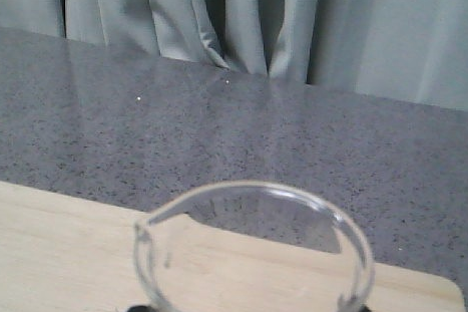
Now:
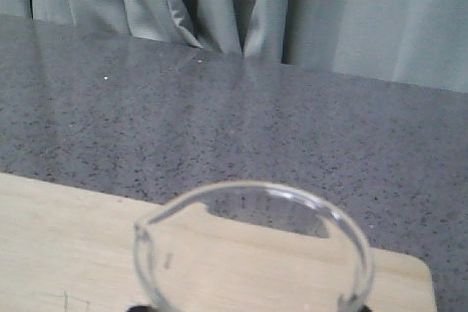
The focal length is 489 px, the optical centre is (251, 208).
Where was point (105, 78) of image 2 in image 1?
[138, 98]
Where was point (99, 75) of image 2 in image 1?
[132, 95]
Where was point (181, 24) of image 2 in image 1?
[210, 45]
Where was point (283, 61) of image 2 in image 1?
[308, 82]
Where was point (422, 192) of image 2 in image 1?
[448, 215]
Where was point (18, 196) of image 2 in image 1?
[67, 215]
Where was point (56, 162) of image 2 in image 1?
[96, 181]
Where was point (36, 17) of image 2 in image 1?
[70, 37]
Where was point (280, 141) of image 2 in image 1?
[307, 163]
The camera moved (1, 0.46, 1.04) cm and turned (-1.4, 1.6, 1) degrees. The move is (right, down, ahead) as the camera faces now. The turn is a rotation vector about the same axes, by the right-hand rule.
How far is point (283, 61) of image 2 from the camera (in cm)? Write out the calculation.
In image 1: (308, 82)
Lens distortion: small
Without the rotation = (308, 82) rotated by (1.4, -1.6, -1) degrees = (292, 69)
Disparity in x = 292 - 283 = 9 px, too small to triangulate
Estimated depth ~ 51.4 cm
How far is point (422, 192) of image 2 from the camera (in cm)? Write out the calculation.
In image 1: (448, 215)
Lens distortion: small
Without the rotation = (448, 215) rotated by (1.4, -1.6, -1) degrees = (432, 200)
Disparity in x = 432 - 422 = 10 px
Pixels from centre = 432 - 251 = 181 px
Depth = (focal length * move right - pixels from centre * move ahead) / disparity = (489 * 1 - 181 * 1.04) / 10 = (489 - 188.24) / 10 = 300.76 / 10 = 30.1 cm
